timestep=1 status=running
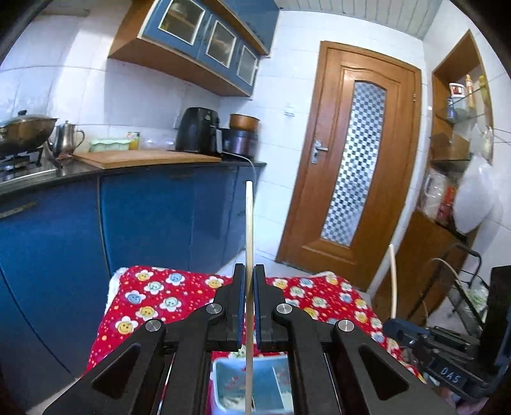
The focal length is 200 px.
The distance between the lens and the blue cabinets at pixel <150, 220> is 2.2 ft.
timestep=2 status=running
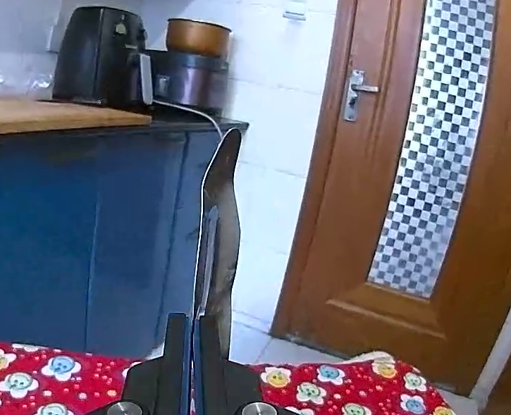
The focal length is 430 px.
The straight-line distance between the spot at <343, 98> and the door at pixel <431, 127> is 1.1 ft.
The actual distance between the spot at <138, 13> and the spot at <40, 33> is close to 1.8 ft.
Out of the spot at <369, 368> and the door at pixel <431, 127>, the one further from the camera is the door at pixel <431, 127>.
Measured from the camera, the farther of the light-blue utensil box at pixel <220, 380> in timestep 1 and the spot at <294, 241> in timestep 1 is the spot at <294, 241> in timestep 1.
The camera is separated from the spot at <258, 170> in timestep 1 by 4.9 ft.
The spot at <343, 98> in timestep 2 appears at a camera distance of 4.8 ft.
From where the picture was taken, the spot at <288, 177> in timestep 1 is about 4.8 ft away.
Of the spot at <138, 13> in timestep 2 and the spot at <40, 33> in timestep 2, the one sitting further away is the spot at <138, 13> in timestep 2.
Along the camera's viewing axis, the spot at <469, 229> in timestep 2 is 4.6 ft out.
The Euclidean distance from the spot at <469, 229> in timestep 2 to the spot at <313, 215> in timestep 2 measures 1.9 ft.
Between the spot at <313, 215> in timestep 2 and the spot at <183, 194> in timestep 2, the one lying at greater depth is the spot at <313, 215> in timestep 2.
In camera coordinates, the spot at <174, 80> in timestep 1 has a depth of 3.3 ft.
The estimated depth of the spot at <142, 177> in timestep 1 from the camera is 1.9 ft.
